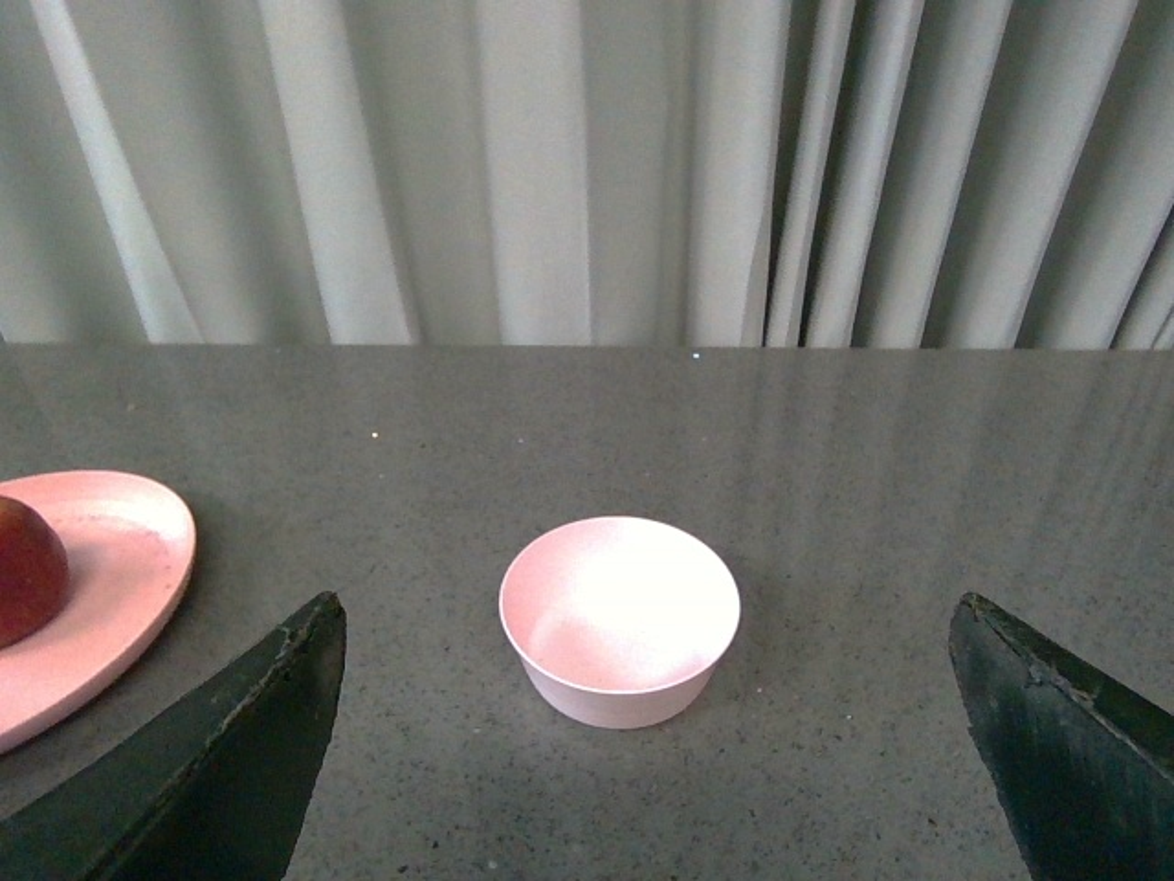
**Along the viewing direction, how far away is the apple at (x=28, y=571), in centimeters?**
roughly 38.6 centimeters

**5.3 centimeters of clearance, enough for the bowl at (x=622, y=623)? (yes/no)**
no

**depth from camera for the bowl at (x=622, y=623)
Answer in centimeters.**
roughly 41.4 centimeters

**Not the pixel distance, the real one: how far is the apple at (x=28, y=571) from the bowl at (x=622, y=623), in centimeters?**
roughly 32.1 centimeters

